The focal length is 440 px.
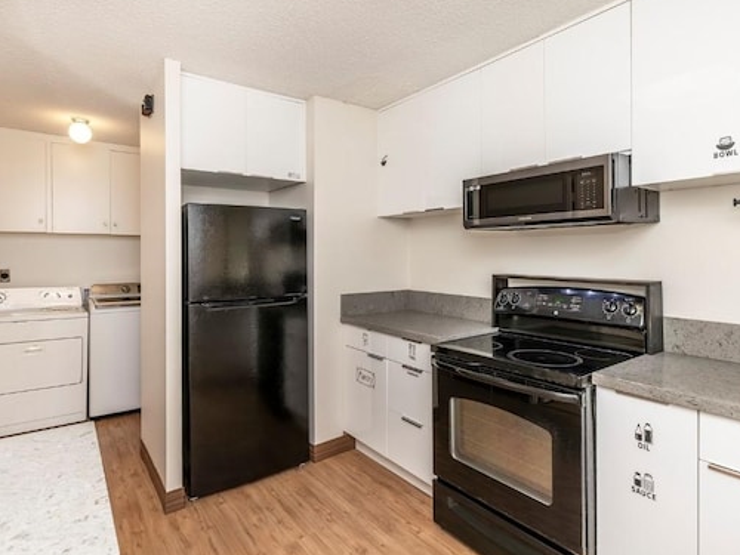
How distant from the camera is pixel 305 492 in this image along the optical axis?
2464 millimetres

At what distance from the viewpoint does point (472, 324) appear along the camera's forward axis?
2.65 metres

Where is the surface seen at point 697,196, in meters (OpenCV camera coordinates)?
(1.34, -0.34, 1.85)

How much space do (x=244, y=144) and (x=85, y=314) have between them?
2.03m

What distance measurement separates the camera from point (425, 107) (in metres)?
2.66

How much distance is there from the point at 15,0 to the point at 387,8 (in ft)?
4.86

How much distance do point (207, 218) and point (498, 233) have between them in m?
1.67

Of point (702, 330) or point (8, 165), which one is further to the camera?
point (8, 165)

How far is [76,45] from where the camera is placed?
79.8 inches

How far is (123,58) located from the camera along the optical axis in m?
2.18

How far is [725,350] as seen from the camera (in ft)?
5.83

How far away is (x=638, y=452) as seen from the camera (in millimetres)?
1516

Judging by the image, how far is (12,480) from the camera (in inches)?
34.0

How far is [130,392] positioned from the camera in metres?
3.57

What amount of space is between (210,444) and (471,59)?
2.47 m

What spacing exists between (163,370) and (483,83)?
2286 mm

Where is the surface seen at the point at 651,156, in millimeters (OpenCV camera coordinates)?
(1076, -466, 1714)

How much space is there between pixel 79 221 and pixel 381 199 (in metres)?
2.57

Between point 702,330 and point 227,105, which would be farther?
point 227,105

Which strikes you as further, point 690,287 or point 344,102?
point 344,102

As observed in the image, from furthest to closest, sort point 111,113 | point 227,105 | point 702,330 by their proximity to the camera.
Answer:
1. point 111,113
2. point 227,105
3. point 702,330

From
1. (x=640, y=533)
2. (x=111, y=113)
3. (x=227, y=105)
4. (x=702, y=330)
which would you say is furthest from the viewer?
(x=111, y=113)

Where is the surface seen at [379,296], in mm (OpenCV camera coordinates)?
(62, 133, 3084)
